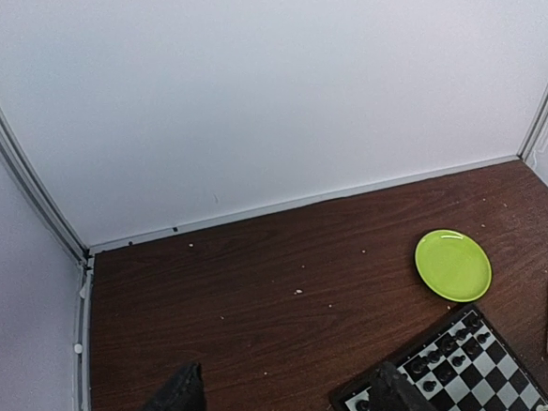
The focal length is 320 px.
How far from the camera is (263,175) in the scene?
0.58m

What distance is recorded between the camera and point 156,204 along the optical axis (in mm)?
556

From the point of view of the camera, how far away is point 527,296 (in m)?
0.43

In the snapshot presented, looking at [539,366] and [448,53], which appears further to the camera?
[448,53]

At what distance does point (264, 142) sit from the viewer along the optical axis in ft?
1.74

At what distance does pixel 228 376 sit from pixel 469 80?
69.9 centimetres

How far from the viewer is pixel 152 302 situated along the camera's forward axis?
0.48 m

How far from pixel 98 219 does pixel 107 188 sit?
79mm

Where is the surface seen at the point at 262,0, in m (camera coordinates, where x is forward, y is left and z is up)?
(0.368, 0.018, 0.278)

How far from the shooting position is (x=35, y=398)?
290 millimetres

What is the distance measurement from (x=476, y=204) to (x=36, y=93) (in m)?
0.85

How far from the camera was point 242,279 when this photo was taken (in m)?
0.51

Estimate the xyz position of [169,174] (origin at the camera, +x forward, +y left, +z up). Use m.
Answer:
(0.523, 0.180, 0.054)

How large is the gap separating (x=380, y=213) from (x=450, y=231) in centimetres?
14.4

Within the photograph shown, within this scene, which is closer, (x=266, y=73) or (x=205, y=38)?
(x=205, y=38)

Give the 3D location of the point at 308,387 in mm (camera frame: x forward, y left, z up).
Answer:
(380, -45, -247)

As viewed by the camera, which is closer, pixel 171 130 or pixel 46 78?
pixel 46 78

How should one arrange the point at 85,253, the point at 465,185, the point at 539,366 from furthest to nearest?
the point at 465,185, the point at 85,253, the point at 539,366

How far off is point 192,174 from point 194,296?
8.12 inches

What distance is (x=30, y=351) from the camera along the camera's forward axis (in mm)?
325

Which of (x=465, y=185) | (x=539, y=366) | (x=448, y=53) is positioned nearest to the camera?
(x=539, y=366)

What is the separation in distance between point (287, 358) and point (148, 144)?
388mm

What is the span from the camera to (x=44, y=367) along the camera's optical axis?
0.34 m
